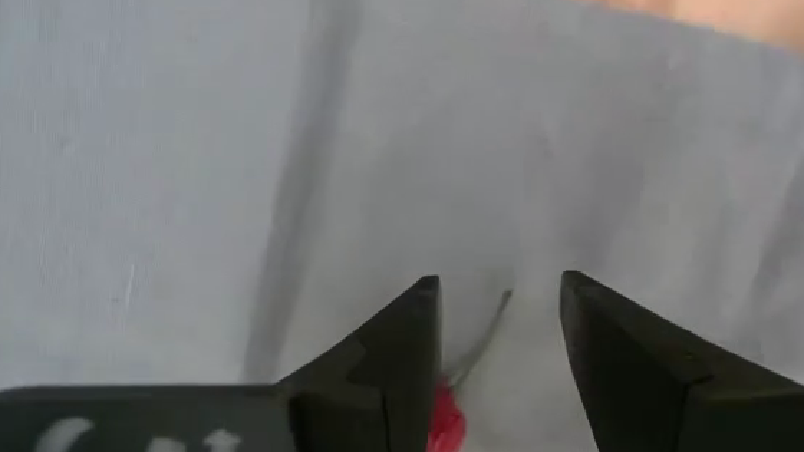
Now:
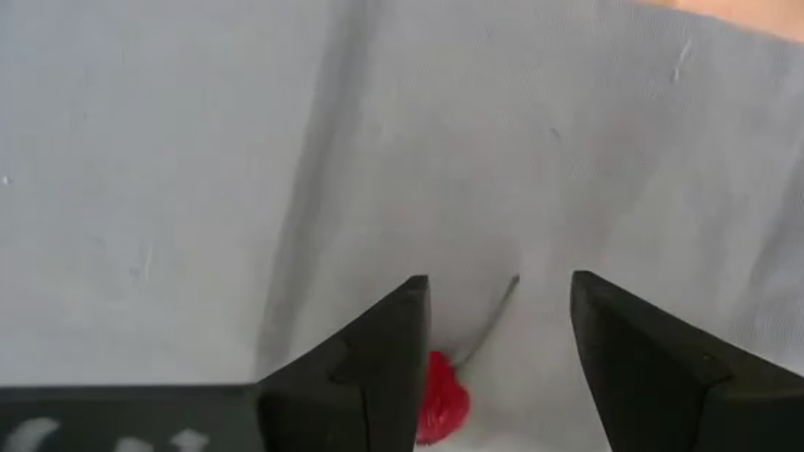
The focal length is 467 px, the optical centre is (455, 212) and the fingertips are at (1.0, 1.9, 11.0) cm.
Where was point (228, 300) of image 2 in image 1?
[215, 316]
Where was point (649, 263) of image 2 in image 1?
[645, 278]
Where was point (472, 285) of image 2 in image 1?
[465, 304]
